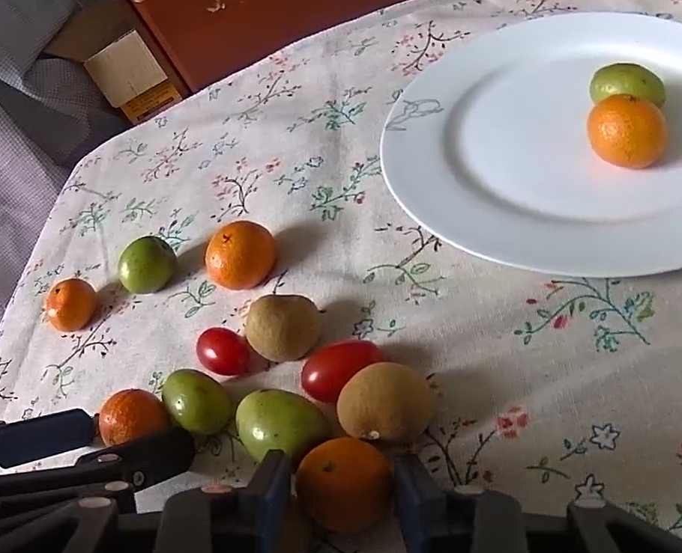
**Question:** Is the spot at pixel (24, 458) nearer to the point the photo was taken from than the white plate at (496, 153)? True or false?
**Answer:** True

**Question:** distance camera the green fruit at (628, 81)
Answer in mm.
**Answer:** 216

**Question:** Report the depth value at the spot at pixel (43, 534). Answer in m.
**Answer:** 0.073

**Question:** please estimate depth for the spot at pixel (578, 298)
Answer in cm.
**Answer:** 18.5

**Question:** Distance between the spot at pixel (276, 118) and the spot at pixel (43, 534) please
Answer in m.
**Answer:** 0.324

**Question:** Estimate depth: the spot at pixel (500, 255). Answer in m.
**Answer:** 0.198

